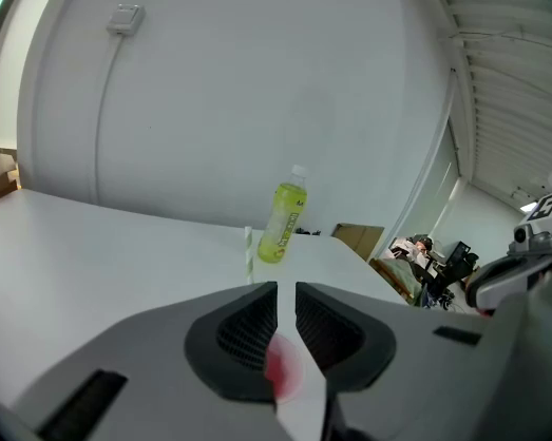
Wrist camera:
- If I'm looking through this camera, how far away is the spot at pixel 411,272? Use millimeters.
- 1024 mm
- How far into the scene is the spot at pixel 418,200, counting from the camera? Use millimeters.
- 1627 mm
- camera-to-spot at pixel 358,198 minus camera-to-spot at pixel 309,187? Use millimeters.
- 174 mm
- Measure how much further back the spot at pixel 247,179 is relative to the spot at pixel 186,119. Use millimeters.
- 165 mm
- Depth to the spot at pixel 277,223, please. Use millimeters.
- 315 mm
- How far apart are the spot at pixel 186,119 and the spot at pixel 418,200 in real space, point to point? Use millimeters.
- 2472 mm
